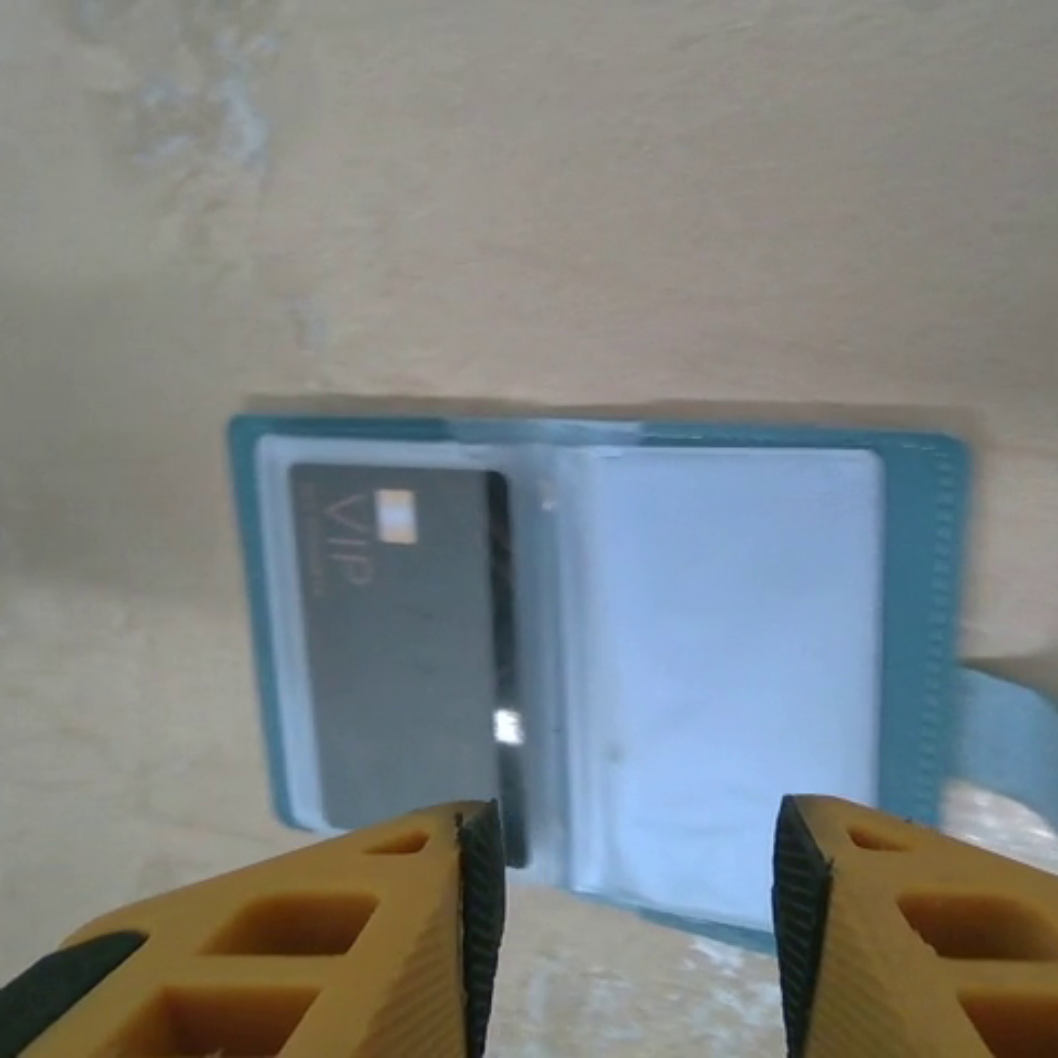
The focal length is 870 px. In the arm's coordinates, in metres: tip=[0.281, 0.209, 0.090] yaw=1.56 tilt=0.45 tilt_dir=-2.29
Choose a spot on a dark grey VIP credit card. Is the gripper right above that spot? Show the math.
Dark grey VIP credit card: pixel (400, 640)
Going straight down, the gripper lands at: (778, 643)
Gap right in the picture: about -0.083 m
Gap up in the picture: about -0.009 m
Picture right, in the arm's axes = (cos(yaw), sin(yaw)) = (cos(1.56), sin(1.56)) = (0.011, 1.000)
Picture up, in the arm's axes = (-sin(yaw), cos(yaw)) = (-1.000, 0.011)
Move = gap right * picture right + gap up * picture up = -0.083 * (0.011, 1.000) + (-0.009) * (-1.000, 0.011) = (0.008, -0.083) m
New position = tip + move = (0.281, 0.209) + (0.008, -0.083) = (0.289, 0.126) m
Distance to move = sqrt(0.008^2 + (-0.083)^2) = 0.083 m
Lined up (within 0.02 m)? 0.083 >= 0.02, so no
